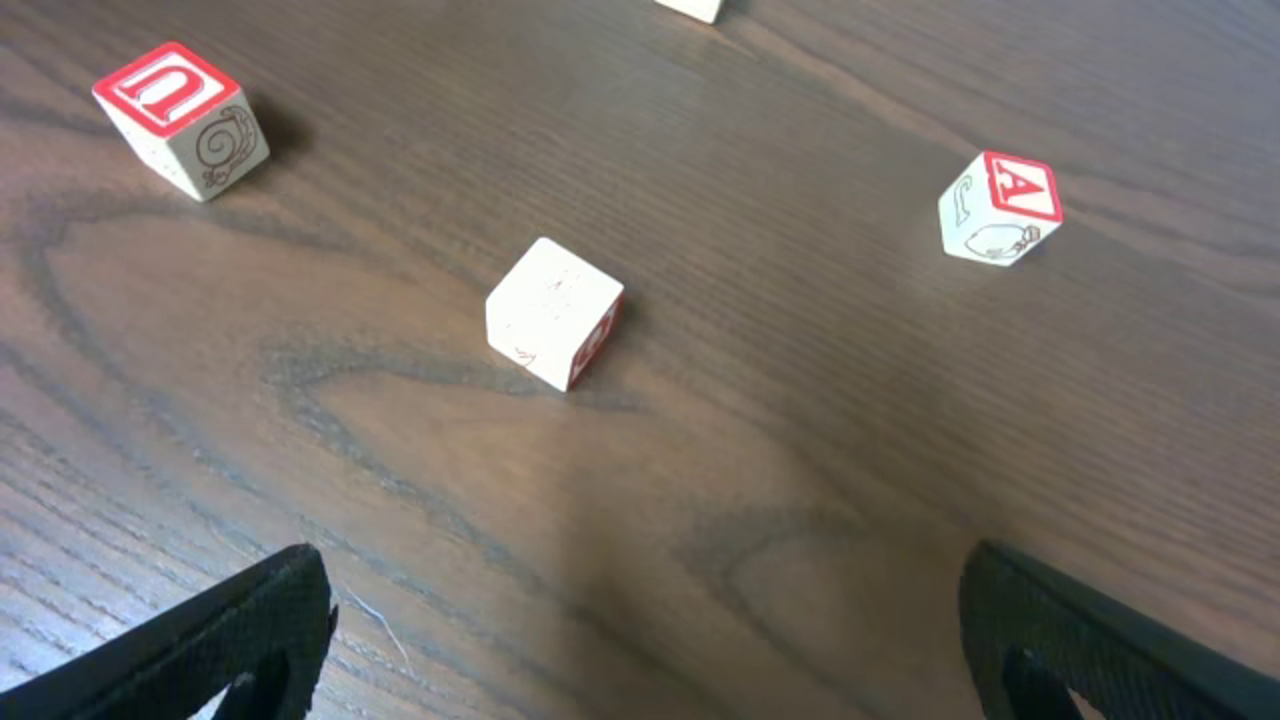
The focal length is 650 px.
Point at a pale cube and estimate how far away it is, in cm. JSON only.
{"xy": [1003, 207], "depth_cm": 23.9}
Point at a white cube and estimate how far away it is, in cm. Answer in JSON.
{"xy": [175, 107], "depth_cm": 19.4}
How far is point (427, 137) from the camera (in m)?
0.24
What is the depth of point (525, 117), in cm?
25.4
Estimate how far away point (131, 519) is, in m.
0.17
